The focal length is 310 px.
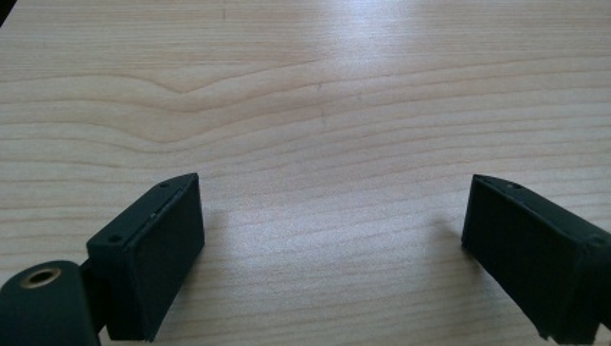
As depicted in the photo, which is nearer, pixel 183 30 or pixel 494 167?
pixel 494 167

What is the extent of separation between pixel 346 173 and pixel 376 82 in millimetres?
53

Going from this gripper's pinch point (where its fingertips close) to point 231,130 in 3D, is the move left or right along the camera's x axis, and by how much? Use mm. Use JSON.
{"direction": "left", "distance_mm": 43}

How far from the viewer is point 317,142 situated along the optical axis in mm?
136

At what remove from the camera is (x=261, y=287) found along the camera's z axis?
0.108 m

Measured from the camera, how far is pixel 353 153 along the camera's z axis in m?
0.134

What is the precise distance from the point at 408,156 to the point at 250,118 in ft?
0.235

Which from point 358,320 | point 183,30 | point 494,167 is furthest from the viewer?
point 183,30

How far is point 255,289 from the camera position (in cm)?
10.8

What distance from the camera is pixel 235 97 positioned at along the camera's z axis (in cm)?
14.7

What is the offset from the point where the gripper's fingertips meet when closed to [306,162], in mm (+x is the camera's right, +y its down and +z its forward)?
(-10, -11, 19)

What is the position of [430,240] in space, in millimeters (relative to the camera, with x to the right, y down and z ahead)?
(47, 25, 117)

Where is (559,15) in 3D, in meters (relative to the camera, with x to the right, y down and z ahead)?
(0.146, -0.090, 0.177)

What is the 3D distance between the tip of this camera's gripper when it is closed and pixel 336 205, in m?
0.012

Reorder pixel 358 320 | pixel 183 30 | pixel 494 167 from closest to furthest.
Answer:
pixel 358 320, pixel 494 167, pixel 183 30

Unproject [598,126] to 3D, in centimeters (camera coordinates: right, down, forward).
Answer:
(13.5, -2.1, 14.2)

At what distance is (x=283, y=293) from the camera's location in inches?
4.24

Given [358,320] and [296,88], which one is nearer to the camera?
[358,320]

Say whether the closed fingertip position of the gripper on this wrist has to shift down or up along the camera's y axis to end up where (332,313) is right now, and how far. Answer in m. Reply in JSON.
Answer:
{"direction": "down", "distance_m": 0.041}

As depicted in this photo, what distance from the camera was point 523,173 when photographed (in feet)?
0.427

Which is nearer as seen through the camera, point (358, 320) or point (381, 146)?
point (358, 320)

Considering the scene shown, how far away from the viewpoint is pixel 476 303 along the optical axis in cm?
10.7

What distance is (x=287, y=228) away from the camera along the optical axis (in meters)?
0.118

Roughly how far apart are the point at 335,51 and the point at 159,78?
0.291 ft

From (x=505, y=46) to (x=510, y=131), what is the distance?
0.186 feet

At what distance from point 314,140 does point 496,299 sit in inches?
3.53

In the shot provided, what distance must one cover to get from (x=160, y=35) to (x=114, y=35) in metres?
0.025
